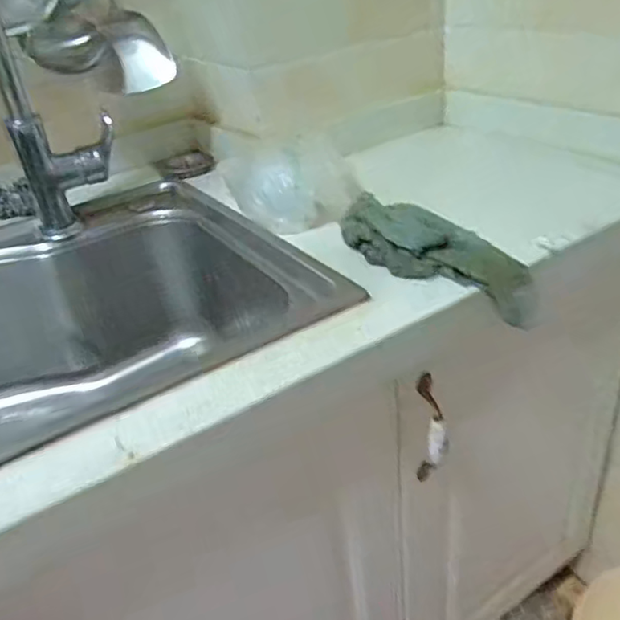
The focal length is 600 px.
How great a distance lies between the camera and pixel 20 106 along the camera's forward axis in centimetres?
63.9

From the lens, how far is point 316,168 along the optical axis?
2.093ft

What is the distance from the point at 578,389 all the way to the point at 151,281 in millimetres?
602

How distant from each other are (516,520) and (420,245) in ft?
1.742

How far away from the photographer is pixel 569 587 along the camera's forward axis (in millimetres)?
1027

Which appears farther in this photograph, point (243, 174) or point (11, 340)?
point (11, 340)

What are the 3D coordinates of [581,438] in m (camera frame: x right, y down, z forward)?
(0.390, 0.185, 0.854)

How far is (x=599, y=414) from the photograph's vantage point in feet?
2.778

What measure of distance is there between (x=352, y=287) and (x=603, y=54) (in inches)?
18.93

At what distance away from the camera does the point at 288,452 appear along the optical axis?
634 mm

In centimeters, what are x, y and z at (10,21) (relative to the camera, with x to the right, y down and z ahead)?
(-32.2, -31.0, 64.0)

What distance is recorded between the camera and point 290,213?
24.44 inches

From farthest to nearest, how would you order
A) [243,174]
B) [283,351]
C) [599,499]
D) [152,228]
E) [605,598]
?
[599,499] → [605,598] → [152,228] → [243,174] → [283,351]

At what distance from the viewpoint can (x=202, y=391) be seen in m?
0.430

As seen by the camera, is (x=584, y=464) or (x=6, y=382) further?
(x=584, y=464)

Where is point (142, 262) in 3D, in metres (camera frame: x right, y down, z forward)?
(-0.211, -0.060, 0.750)

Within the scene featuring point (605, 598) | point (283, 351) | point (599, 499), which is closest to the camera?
point (283, 351)

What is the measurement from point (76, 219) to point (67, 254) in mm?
47

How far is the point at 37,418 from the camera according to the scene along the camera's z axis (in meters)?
0.703

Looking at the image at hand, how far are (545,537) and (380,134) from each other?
2.163 feet

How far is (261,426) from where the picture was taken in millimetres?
620

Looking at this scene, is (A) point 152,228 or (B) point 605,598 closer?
(A) point 152,228

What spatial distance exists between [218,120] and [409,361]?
1.504 feet
